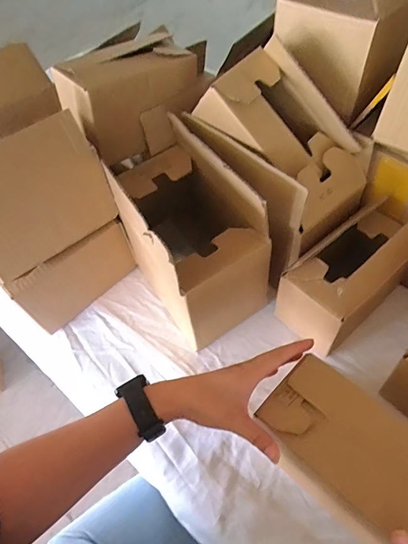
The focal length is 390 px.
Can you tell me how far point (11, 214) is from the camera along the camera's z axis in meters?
0.47

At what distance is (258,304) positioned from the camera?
58.2 centimetres

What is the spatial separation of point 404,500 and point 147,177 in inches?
18.72

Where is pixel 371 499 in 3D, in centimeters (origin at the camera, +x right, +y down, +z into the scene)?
(15.0, 20.3, 35.0)

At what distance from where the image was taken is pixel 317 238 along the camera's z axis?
0.52 m

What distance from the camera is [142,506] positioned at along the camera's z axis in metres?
0.55

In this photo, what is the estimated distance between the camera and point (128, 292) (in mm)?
642

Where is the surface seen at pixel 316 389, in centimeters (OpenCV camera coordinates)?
(11.8, 12.3, 41.0)

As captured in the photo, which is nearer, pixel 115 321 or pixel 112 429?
pixel 112 429

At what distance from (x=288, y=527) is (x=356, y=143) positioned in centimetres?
46.1

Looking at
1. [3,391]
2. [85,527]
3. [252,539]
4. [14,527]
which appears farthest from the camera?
[3,391]

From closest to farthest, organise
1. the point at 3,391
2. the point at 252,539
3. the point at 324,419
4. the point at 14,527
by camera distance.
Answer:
the point at 14,527, the point at 324,419, the point at 252,539, the point at 3,391

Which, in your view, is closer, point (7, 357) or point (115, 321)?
point (115, 321)

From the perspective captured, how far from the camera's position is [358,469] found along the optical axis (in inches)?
14.45

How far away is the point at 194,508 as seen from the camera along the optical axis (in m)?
0.47

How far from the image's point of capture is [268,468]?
47.7cm

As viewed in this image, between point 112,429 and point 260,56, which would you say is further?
point 260,56

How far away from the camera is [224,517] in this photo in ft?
1.50

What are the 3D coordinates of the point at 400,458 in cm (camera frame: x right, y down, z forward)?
(18.4, 17.5, 36.8)

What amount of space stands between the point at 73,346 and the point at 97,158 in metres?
0.28

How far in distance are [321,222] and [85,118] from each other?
1.114 ft

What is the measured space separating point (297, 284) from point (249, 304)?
93mm

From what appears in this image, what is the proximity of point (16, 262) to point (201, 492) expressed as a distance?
36.5cm
